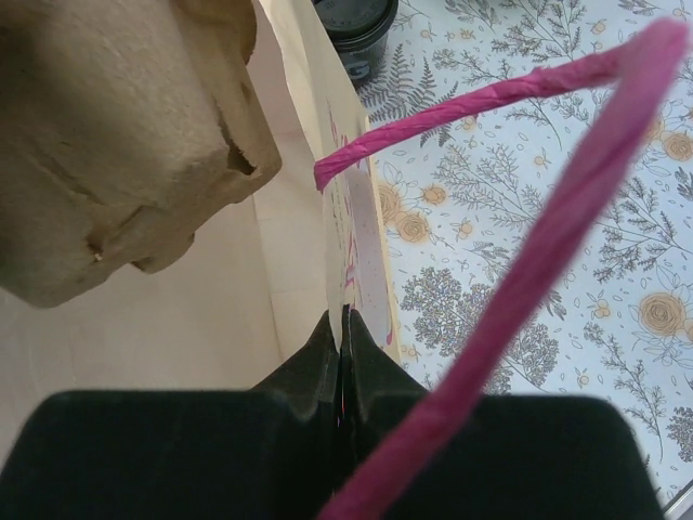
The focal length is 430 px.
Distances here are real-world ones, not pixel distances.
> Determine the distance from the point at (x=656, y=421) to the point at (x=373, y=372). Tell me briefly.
41.1 cm or so.
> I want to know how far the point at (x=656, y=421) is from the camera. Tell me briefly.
The camera is 37.6 cm from the point at (x=656, y=421).
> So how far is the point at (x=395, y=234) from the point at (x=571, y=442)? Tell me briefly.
My estimate is 39.2 cm.
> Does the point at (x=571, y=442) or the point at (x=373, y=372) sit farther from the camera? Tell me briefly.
The point at (x=373, y=372) is the farther one.
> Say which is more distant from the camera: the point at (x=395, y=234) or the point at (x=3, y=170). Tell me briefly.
The point at (x=395, y=234) is further away.
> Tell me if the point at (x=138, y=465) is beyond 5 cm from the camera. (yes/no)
No
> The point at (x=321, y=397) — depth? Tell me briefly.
The depth is 7.6 cm.
